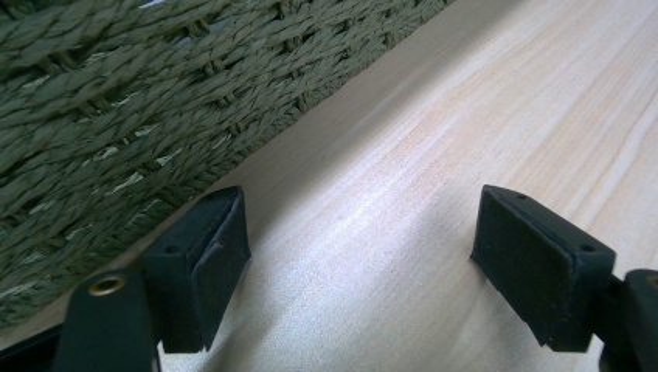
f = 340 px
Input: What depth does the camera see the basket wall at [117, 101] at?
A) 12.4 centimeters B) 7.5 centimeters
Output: B
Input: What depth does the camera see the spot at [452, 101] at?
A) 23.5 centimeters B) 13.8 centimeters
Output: B
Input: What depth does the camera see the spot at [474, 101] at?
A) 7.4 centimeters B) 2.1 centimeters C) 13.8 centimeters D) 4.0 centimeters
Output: C
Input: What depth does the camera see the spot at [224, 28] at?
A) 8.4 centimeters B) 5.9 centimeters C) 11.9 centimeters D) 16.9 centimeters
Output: A
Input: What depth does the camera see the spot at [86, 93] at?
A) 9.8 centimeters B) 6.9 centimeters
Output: B
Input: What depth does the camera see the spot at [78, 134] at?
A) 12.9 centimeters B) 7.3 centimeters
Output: B
